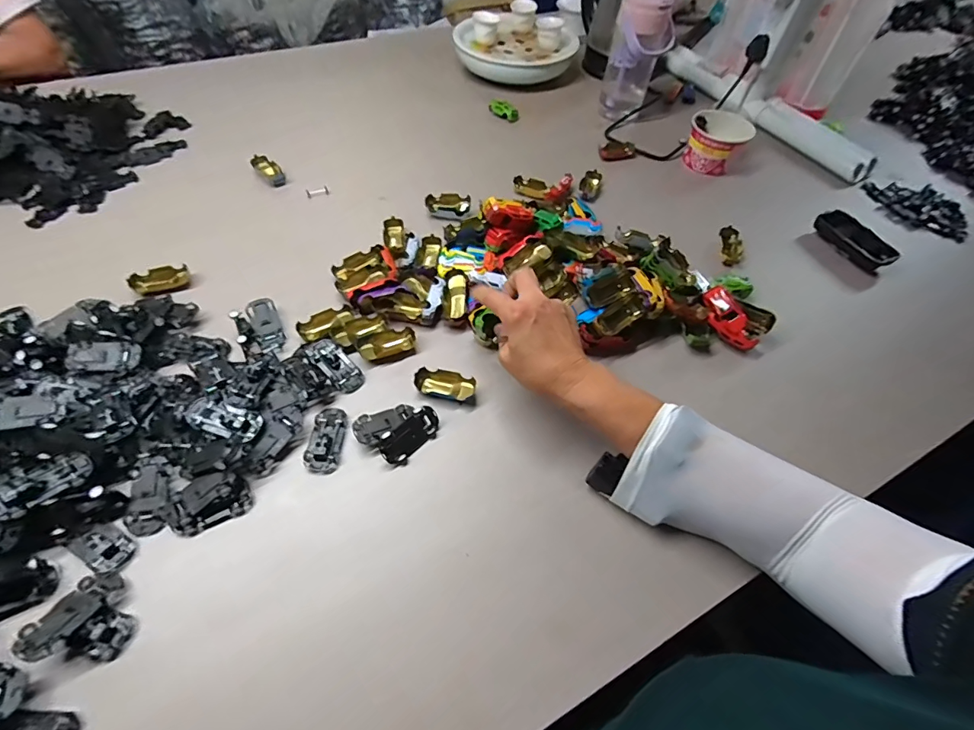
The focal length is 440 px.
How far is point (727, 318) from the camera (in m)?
0.503
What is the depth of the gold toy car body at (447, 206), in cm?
63.5
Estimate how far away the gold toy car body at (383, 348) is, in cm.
50.0
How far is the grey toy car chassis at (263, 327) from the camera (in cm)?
50.3
